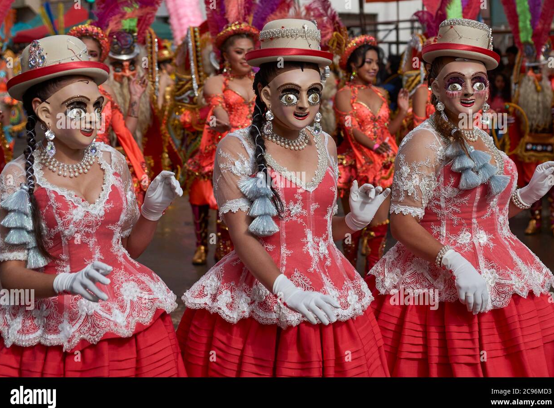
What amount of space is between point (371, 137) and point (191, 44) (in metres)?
2.18

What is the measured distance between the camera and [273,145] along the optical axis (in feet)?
9.37

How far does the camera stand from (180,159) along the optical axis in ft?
24.6

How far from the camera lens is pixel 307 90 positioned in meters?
2.77

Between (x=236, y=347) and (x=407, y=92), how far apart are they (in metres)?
4.19

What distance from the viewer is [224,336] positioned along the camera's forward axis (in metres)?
2.80

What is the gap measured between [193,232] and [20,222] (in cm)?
599

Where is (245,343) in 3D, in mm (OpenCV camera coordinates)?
(-118, 518, 2768)

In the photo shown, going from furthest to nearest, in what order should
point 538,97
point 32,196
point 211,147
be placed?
point 538,97, point 211,147, point 32,196

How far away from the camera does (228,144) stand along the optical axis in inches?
111

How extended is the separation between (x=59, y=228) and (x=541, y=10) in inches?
257

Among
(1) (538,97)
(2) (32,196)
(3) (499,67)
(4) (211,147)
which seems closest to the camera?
(2) (32,196)

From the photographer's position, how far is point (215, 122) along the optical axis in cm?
551

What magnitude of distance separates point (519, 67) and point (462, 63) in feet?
17.3

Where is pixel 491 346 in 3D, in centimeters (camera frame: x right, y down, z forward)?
(88, 58, 304)

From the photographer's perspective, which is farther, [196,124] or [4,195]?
[196,124]

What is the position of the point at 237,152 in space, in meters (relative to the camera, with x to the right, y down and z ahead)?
(-0.15, -0.20, 2.81)

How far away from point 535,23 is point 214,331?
6.18 metres

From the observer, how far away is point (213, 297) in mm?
2856

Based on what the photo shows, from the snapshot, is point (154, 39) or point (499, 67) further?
point (499, 67)

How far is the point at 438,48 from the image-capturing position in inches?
124

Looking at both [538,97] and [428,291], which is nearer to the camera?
[428,291]

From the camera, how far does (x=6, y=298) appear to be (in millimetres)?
2614
